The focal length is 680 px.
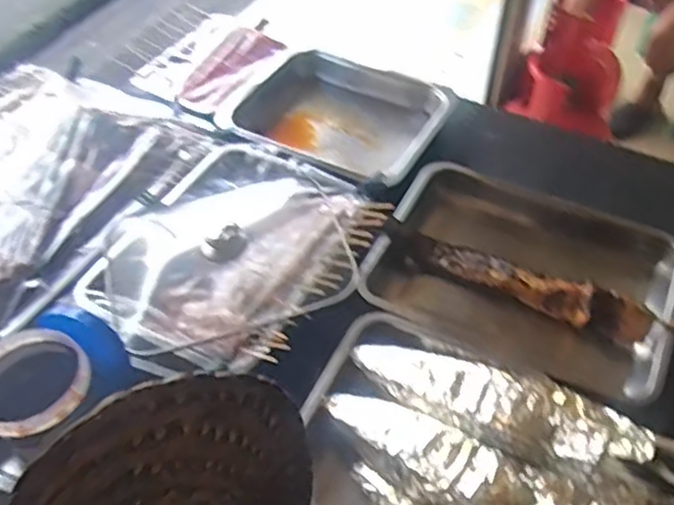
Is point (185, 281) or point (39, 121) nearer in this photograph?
point (185, 281)

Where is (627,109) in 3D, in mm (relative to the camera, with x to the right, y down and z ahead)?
(1007, -498, 2311)

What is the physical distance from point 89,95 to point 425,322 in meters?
0.691

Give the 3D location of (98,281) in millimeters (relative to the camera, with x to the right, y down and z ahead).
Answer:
(-309, 38, 912)

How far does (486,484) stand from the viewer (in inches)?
26.13

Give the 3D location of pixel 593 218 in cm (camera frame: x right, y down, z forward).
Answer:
(39.8, -5.4, 103.7)

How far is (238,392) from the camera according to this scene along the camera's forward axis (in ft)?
1.325

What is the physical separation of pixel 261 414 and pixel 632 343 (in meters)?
0.606

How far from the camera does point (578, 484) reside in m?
0.669

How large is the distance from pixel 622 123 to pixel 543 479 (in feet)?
6.497

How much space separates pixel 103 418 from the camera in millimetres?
343

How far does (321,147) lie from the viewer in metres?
1.208

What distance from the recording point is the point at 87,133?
1089mm

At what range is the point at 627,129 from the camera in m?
2.363

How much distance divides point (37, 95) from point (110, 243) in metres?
0.368

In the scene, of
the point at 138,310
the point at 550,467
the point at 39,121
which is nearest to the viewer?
the point at 550,467

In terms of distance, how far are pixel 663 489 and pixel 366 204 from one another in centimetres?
53.6

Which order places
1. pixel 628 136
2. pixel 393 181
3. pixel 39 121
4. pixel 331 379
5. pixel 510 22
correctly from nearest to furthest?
pixel 331 379 < pixel 393 181 < pixel 39 121 < pixel 510 22 < pixel 628 136

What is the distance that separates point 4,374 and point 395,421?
1.399 feet

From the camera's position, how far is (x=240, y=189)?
3.381 ft

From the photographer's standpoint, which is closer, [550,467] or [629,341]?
[550,467]

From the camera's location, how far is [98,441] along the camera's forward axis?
13.58 inches

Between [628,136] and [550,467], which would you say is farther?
[628,136]
